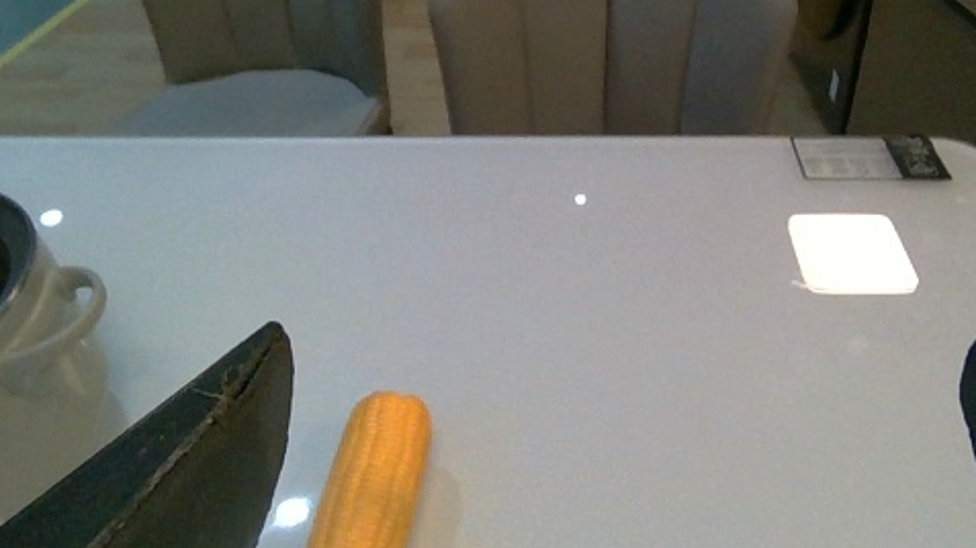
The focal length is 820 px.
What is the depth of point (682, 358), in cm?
57.9
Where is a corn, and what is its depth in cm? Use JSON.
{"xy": [359, 526], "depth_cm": 40.1}
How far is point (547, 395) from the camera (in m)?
0.546
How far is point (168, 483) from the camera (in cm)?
7.3
